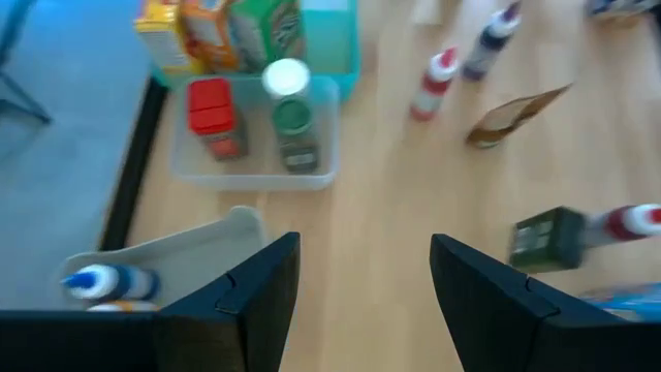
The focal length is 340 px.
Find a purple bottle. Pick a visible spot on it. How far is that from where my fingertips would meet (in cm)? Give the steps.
Where the fingertips would meet: pixel (364, 247), depth ≈ 11.0 cm
Purple bottle: pixel (499, 30), depth ≈ 39.1 cm
Forward = object depth - fingertip depth = 39.1 - 11.0 = 28.1 cm
Right of the fingertips ≈ 18.6 cm
Down from the fingertips ≈ -20.7 cm
Distance = √(forward² + right² + down²) = √(28.1² + 18.6² + (-20.7)²) = 39.5 cm
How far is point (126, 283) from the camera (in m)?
0.315
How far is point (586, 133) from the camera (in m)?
0.450
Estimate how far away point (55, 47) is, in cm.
149.0
